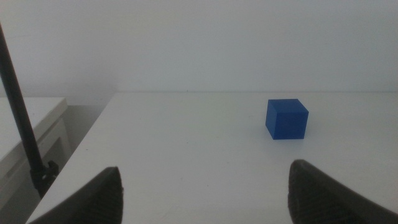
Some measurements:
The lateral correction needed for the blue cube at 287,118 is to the right.
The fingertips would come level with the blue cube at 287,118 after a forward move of 31.1 cm.
